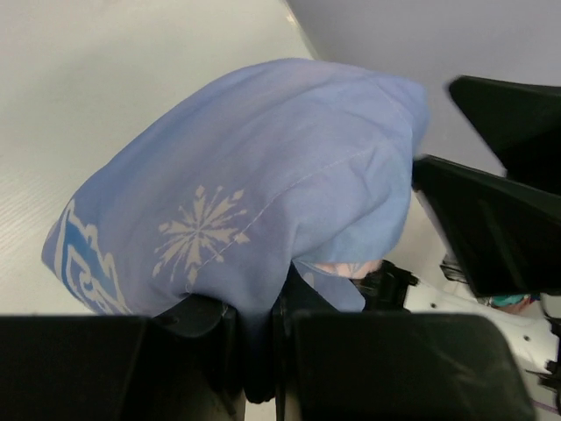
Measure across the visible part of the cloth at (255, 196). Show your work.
Physical size ≈ 13.3 cm
Edges: (109, 162), (400, 230)
Size in pixels = √((400 − 109)² + (230 − 162)²) = 299 px
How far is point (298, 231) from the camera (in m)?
0.10
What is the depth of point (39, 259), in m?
0.35
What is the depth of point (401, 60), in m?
0.56
